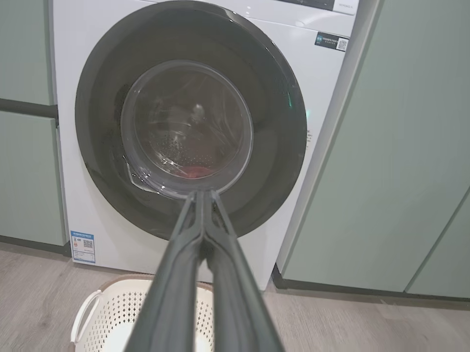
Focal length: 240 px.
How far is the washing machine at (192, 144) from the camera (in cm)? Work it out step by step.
True size ≈ 60.0 cm
Endpoints: (60, 144), (314, 144)
Size in the image = 314 - 60 = 254 px
Distance = focal length × true size / size in the image = 240 × 60.0 / 254 = 56.7 cm
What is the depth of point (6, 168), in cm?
61.3
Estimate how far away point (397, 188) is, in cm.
59.9
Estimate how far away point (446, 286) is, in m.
0.735
